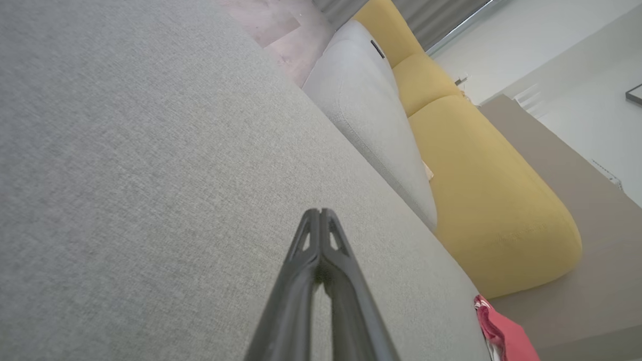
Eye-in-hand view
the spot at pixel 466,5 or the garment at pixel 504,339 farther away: The spot at pixel 466,5.
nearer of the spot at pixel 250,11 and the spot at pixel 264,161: The spot at pixel 264,161.
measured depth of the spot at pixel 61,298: 0.10 metres.
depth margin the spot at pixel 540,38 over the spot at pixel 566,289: 1.08 metres.
